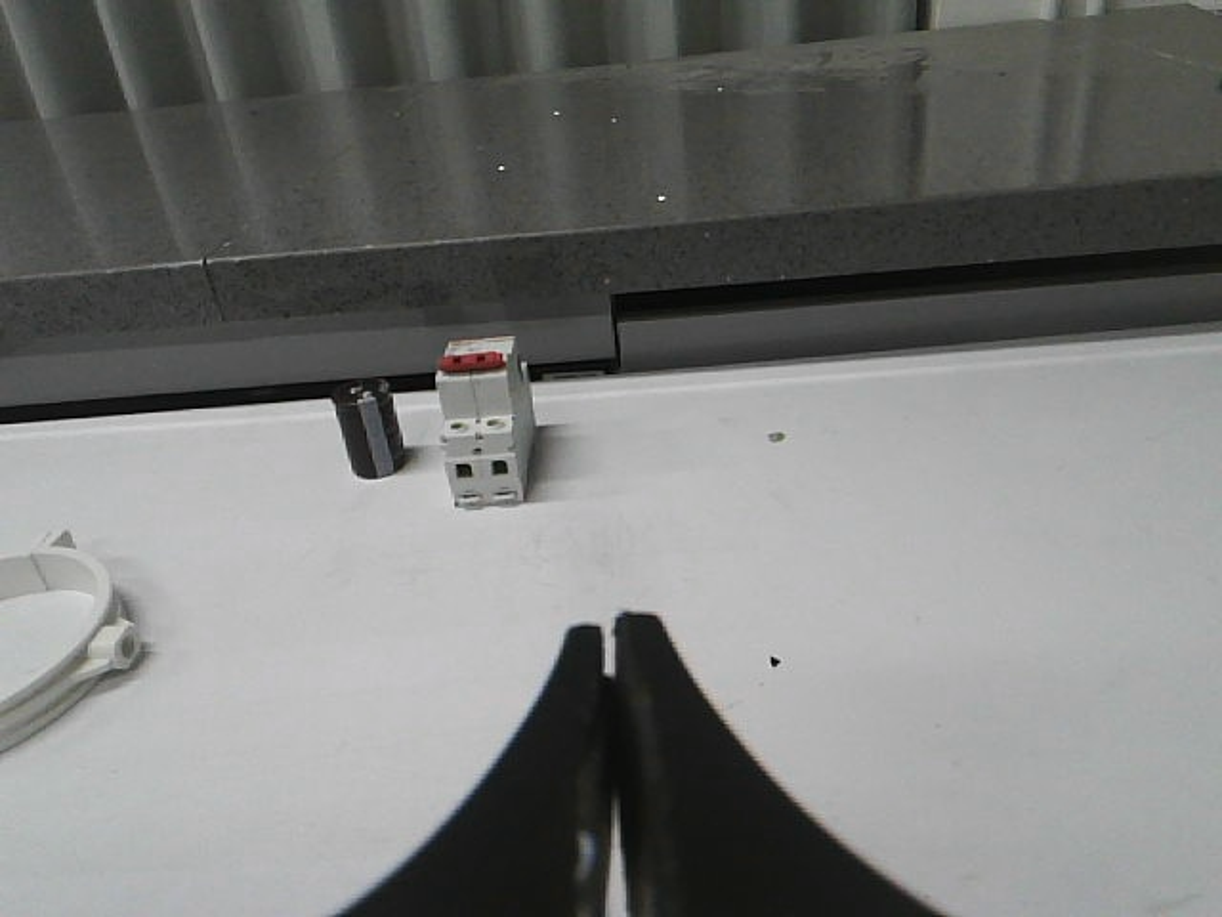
**Question:** After spinning the image half a turn, is the black cylinder located at column 363, row 402 on the left-hand side?
**Answer:** No.

**Question:** To slide the black cylinder located at column 363, row 402 to the nearest side edge of the photo, which way should it move, left or right?
**Answer:** Left.

